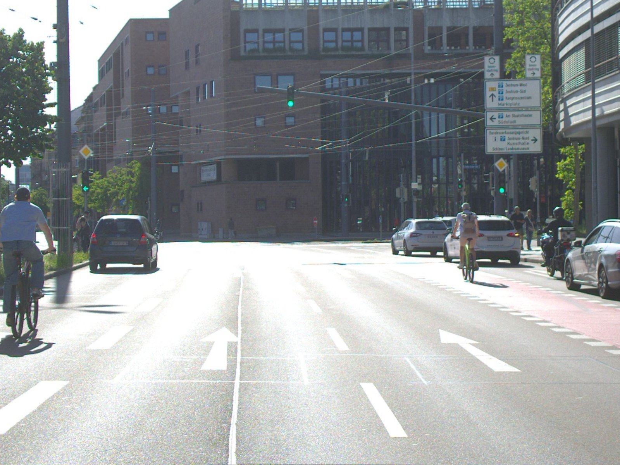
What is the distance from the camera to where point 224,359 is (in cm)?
1417

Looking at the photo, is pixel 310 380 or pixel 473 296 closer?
pixel 310 380

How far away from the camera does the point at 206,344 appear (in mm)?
15752

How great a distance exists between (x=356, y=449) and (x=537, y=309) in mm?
13934

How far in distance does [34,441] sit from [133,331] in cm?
832

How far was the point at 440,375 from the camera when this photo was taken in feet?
42.6

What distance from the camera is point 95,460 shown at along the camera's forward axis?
835 centimetres

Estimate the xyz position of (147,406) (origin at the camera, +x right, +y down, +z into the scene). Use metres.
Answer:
(-1.29, 1.37, 10.55)

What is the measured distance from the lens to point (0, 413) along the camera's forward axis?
402 inches

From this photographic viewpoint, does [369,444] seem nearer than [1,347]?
Yes

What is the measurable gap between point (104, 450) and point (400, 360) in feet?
19.4

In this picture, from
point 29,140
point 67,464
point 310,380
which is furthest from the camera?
point 29,140

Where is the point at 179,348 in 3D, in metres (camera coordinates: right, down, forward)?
(-1.48, 1.32, 15.15)

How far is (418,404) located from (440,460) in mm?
2500

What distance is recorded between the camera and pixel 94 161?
49350 mm

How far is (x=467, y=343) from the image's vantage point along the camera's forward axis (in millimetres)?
16239

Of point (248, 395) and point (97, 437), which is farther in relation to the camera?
point (248, 395)

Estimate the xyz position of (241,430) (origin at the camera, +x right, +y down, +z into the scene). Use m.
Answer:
(-0.49, 1.42, 9.56)

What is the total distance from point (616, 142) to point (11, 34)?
72.7 ft

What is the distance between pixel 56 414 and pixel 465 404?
10.9ft

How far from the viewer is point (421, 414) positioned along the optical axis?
10396 mm

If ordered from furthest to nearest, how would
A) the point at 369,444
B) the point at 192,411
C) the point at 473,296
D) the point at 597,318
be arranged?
the point at 473,296 > the point at 597,318 > the point at 192,411 > the point at 369,444

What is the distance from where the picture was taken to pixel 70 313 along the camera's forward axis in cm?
2019
